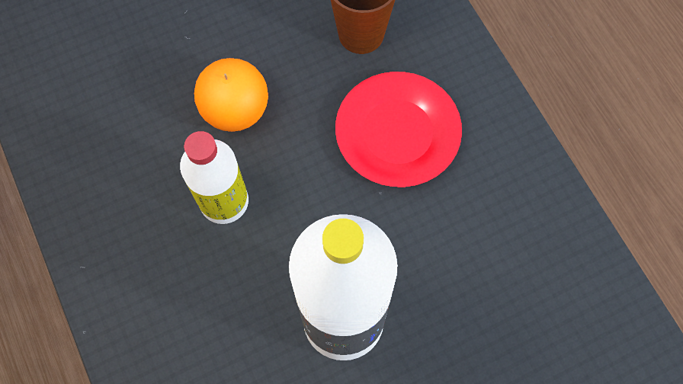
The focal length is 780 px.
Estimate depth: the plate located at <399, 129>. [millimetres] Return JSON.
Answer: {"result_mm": 926}
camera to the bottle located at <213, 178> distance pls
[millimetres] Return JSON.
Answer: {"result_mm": 777}
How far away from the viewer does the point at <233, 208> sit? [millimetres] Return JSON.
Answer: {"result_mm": 857}
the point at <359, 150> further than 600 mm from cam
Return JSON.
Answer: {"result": true}
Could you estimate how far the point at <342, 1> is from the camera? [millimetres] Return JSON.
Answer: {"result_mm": 941}
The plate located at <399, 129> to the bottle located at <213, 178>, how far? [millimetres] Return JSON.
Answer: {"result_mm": 253}
